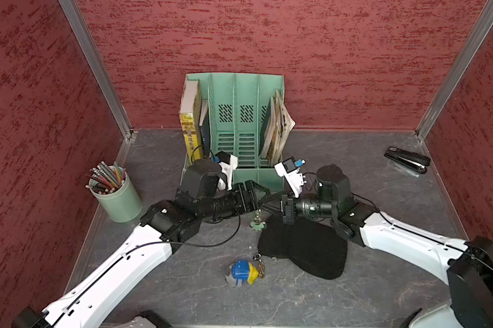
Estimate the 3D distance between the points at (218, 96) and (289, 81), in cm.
25.9
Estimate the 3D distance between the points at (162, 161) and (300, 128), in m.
0.56
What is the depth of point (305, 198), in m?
0.71
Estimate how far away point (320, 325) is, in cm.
79.5
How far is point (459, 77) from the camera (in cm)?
104.3
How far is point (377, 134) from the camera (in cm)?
123.0
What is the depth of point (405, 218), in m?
0.99
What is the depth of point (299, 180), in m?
0.73
